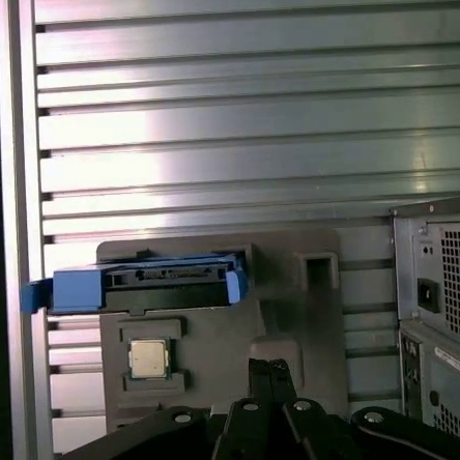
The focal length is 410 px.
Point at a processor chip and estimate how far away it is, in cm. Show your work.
Pixel: (148, 353)
Endpoints: (128, 359), (168, 359)
Span in the image = 168 - 128 = 40 px
Real span ≈ 3.4 cm
Depth = focal length · real span / span in the image = 410 · 3.4 / 40 = 34.9 cm
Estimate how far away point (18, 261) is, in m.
0.375
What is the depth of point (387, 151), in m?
0.377
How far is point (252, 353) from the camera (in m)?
0.230
